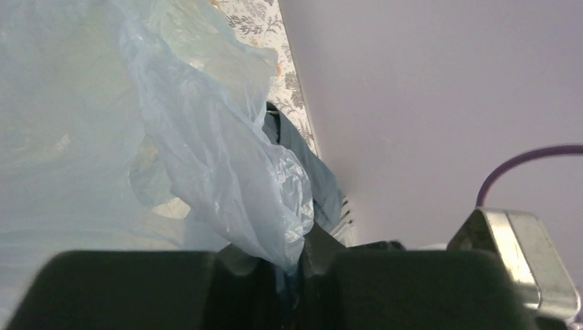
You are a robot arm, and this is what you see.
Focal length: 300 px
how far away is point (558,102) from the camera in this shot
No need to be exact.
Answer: About 51 cm
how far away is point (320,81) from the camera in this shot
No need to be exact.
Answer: About 76 cm
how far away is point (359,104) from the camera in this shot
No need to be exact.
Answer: About 72 cm
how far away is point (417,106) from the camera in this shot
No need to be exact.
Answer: About 65 cm
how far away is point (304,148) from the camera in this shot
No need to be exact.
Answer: About 62 cm
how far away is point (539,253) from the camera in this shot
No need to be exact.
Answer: About 11 cm
